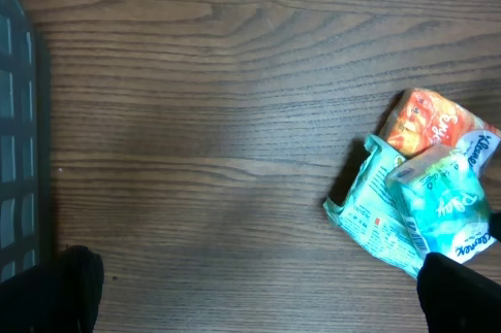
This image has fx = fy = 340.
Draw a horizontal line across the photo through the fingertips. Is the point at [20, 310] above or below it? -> The point at [20, 310] appears below the fingertips in the photo.
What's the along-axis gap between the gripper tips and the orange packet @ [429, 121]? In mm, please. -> Around 163 mm forward.
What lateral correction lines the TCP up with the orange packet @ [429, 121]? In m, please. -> Roughly 0.128 m right.
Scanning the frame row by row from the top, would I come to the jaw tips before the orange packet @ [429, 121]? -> No.
